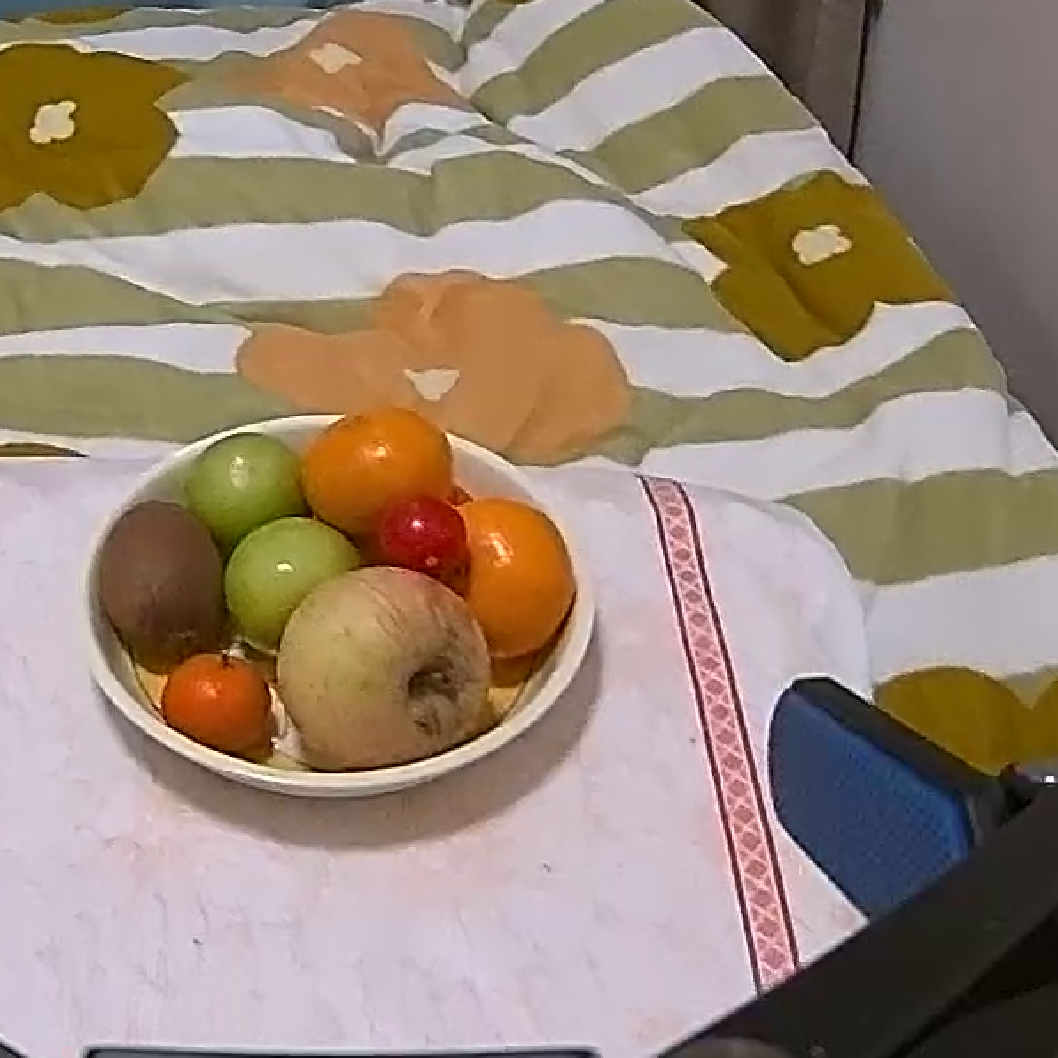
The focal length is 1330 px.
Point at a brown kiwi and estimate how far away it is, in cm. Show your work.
Position in the image: (163, 583)
Edges: (93, 608), (219, 554)
Span in pixels = √((219 − 93)² + (608 − 554)²) = 137 px
Physical span ≈ 5.3 cm
Distance = focal length × physical span ÷ span in pixels = 1330 × 5.3 ÷ 137 = 51.5 cm
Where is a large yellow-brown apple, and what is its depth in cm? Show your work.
Position in the image: (385, 667)
Edges: (283, 701), (483, 635)
Span in pixels = √((483 − 283)² + (701 − 635)²) = 211 px
Physical span ≈ 7.2 cm
Distance = focal length × physical span ÷ span in pixels = 1330 × 7.2 ÷ 211 = 45.4 cm
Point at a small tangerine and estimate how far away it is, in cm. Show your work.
Position in the image: (217, 702)
Edges: (166, 678), (271, 721)
Span in pixels = √((271 − 166)² + (721 − 678)²) = 113 px
Physical span ≈ 4.0 cm
Distance = focal length × physical span ÷ span in pixels = 1330 × 4.0 ÷ 113 = 47.1 cm
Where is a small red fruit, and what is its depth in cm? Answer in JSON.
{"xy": [426, 534], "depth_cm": 47.0}
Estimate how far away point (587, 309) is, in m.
0.982
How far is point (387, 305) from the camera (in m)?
1.015
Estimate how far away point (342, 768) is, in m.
0.433
